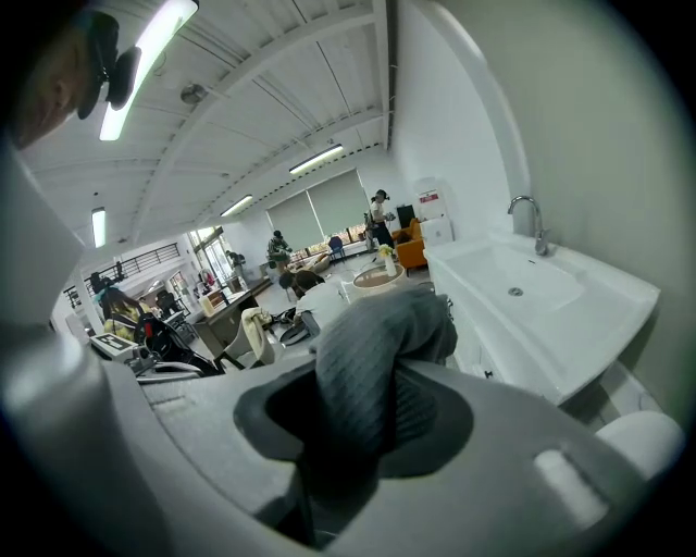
How much farther from the camera is the spot at pixel [344, 218] than the spot at pixel [449, 138] in feet?
=> 13.0 feet
Give me the depth of the spot at pixel [259, 267]. (Unit: feet)
=> 19.2 feet
How far does the spot at pixel [364, 258] lie from the point of view of this shot in feet?
=> 15.6 feet
How much distance lies between the cloth at [369, 360] and the spot at pixel [285, 209], point to point in feet?
=> 19.1 feet
Which has the lower depth value, the cloth at [369, 360] or the spot at pixel [299, 346]?
=> the cloth at [369, 360]
